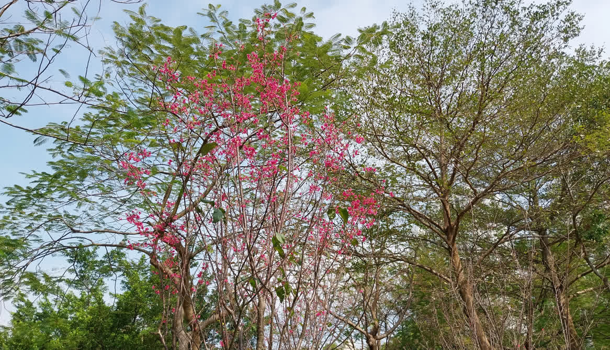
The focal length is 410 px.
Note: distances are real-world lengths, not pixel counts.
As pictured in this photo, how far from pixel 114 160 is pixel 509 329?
5.07 m

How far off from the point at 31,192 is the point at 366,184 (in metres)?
6.04

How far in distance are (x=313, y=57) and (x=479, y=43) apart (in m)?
3.87

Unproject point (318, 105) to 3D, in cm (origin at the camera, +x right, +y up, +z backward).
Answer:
(17, 83, -485)

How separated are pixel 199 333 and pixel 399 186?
619 centimetres

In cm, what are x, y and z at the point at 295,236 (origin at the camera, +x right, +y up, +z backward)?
(-6, -44, -288)

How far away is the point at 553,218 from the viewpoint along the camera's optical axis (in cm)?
939

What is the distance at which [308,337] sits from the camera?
9.09 ft

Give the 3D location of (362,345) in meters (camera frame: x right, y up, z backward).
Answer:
(1.10, -3.26, -7.81)

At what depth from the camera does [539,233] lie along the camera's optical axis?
34.3 feet

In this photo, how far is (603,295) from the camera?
11148mm

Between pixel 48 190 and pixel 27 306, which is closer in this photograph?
pixel 48 190

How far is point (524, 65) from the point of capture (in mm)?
7609

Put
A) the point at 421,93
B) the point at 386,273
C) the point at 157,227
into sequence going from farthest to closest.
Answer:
1. the point at 386,273
2. the point at 421,93
3. the point at 157,227

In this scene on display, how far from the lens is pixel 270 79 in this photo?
3268 mm

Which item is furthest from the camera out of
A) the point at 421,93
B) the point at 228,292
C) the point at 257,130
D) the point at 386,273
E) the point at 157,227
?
the point at 386,273

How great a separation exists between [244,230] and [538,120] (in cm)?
732

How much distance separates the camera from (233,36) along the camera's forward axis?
5773 millimetres

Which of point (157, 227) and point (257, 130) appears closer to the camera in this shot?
point (257, 130)

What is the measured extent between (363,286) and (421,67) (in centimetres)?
529

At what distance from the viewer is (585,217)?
8711 millimetres

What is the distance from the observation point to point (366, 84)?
7977 mm
